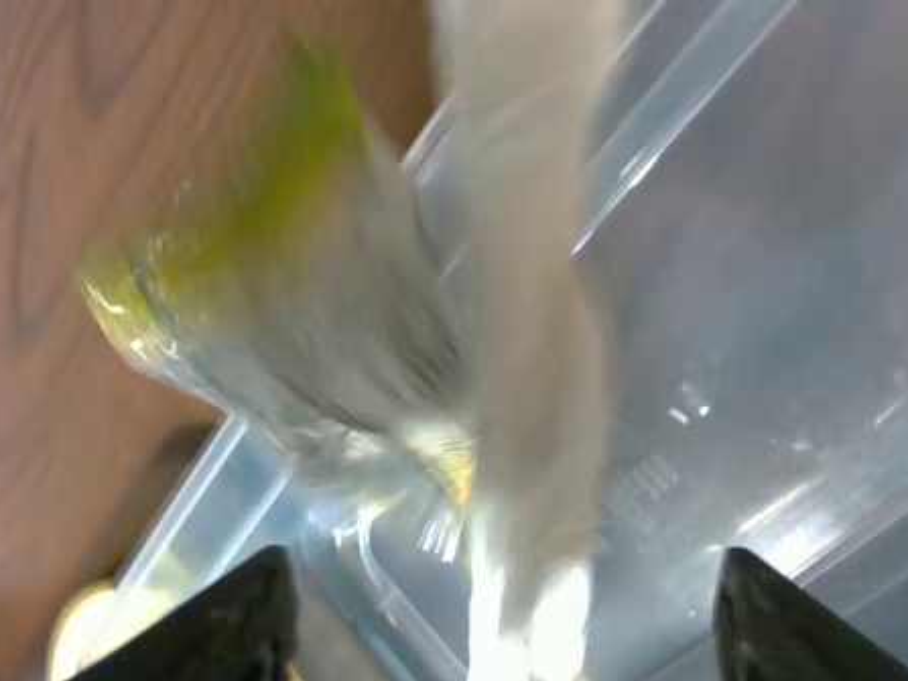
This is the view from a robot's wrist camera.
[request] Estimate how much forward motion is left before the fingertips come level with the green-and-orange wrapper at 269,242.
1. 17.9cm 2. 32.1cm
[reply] 1. 17.9cm
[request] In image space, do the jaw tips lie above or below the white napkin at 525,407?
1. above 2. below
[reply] 2. below
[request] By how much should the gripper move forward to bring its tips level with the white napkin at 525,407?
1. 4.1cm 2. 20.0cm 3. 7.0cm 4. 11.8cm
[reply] 4. 11.8cm
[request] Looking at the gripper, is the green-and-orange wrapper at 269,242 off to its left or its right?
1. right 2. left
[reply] 2. left
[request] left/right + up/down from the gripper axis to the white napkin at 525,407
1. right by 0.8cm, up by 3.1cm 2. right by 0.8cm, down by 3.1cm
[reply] 2. right by 0.8cm, down by 3.1cm
